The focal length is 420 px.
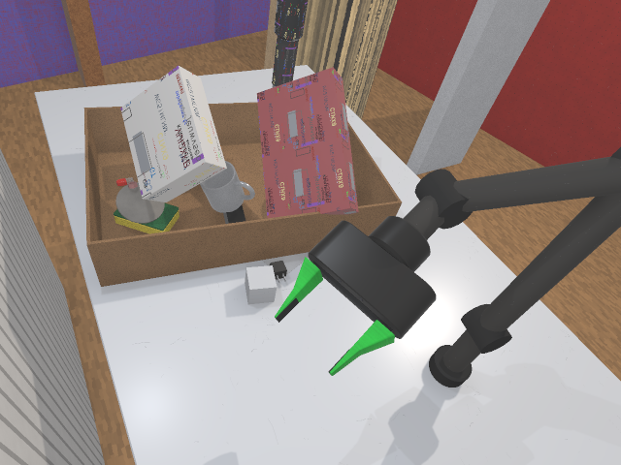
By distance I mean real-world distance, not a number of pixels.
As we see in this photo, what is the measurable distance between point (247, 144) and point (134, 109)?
35.0cm

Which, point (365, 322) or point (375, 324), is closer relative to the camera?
point (375, 324)

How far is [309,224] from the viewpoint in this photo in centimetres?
83.3

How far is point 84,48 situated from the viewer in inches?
93.47

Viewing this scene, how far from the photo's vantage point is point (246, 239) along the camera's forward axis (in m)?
0.804

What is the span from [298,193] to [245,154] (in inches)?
12.12

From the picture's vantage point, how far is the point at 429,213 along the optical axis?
513 mm

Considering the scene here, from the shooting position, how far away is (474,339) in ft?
2.132

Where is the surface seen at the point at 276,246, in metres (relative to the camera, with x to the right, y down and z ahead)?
(-0.070, 0.029, 0.851)

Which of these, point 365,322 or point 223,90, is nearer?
point 365,322

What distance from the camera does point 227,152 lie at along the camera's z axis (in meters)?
1.081

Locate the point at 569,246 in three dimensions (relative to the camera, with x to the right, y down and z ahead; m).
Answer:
(0.311, 0.017, 0.503)

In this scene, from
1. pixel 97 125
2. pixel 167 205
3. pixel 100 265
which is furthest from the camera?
pixel 97 125

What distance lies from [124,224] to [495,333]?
0.718 meters

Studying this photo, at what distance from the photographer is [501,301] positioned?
1.981 ft

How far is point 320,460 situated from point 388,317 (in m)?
0.317

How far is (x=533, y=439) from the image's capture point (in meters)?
0.713
